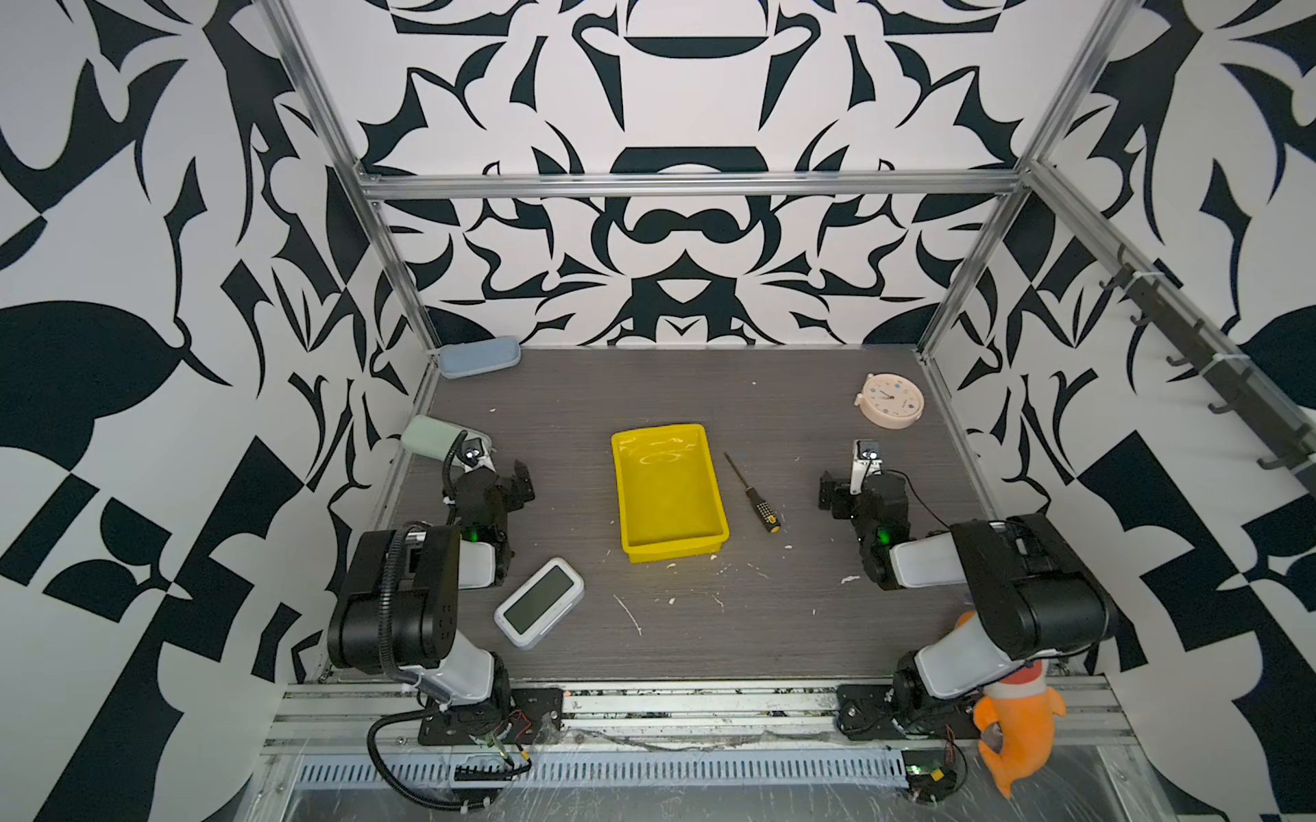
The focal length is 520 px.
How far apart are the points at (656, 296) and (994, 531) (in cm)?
82.5
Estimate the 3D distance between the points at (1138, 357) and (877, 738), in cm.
64.9
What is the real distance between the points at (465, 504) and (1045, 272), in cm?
103.1
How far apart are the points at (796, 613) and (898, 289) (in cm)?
73.9
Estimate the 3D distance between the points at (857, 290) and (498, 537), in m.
0.907
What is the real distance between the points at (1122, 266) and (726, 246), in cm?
63.4
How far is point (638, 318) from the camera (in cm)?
122.3
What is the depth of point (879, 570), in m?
0.717
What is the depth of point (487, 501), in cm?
74.1
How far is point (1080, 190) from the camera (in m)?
0.838
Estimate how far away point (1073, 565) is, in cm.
49.1
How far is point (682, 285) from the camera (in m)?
1.153
